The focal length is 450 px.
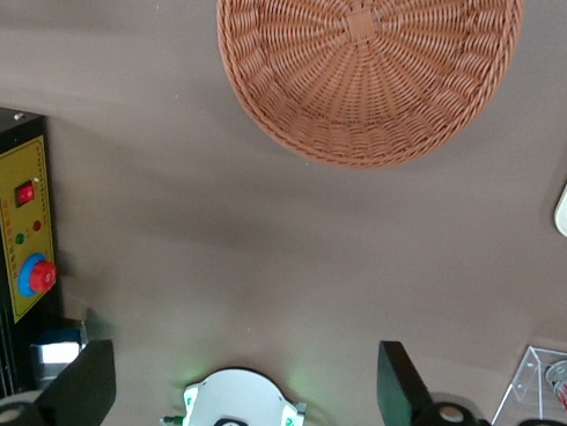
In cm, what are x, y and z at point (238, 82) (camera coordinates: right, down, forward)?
(-4.8, -13.9, 47.6)

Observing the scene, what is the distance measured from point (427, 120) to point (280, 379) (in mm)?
469

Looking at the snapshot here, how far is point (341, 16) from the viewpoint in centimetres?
47.6

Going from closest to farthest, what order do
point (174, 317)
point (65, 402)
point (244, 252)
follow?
point (65, 402) → point (244, 252) → point (174, 317)

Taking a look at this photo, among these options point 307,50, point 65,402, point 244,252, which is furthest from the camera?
point 244,252

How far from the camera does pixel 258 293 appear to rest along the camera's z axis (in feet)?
2.170

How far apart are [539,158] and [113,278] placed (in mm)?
604

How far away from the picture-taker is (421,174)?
552mm

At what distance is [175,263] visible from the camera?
2.153ft

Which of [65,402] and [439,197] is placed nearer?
[65,402]

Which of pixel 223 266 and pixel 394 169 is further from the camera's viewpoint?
pixel 223 266

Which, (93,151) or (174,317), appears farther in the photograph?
(174,317)

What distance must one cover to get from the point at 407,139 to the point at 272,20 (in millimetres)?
198

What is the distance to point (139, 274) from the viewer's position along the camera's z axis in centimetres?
67.3

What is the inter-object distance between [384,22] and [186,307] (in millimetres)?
483

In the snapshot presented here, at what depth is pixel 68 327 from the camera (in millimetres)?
724

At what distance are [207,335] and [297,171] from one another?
1.023ft

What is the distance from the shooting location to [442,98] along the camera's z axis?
490 mm

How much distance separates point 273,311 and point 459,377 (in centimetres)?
30.2

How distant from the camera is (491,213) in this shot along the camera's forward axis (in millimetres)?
564

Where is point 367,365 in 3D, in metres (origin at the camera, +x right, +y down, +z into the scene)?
(0.129, 0.235, 0.696)

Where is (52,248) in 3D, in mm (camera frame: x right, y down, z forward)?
(-336, 51, 651)

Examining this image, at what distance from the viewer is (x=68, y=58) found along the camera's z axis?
1.773 feet
